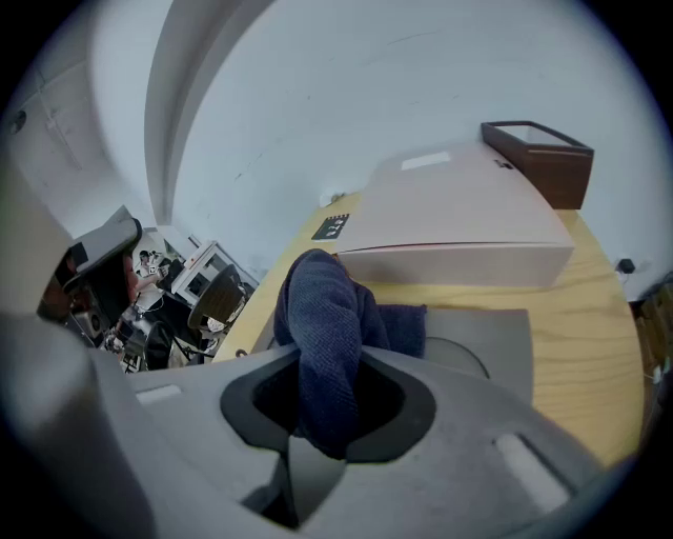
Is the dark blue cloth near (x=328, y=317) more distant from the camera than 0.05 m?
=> Yes.
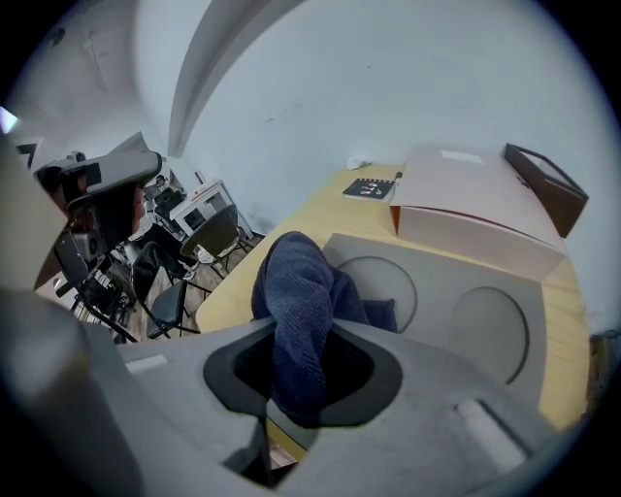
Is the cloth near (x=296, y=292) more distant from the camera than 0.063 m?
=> Yes.
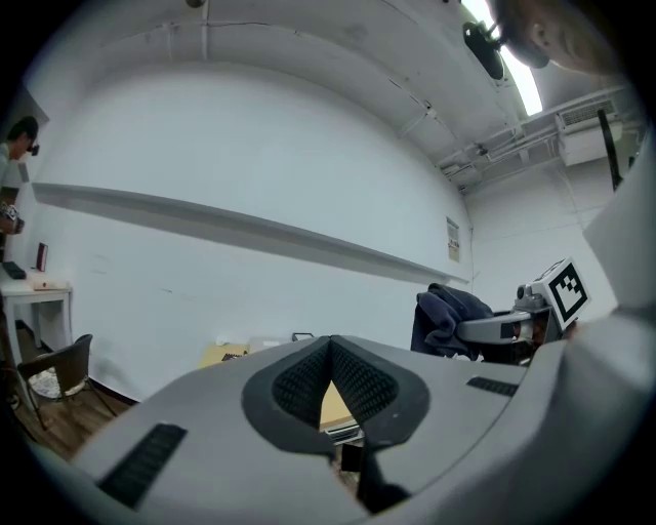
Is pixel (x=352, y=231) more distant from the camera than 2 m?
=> No.
